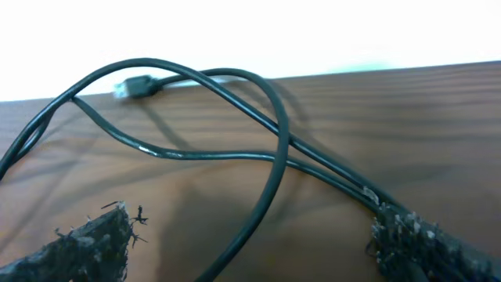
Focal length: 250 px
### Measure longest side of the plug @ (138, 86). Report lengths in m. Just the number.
0.032

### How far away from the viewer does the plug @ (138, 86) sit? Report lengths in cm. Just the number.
17.3

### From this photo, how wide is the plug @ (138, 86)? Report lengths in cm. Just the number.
1.5

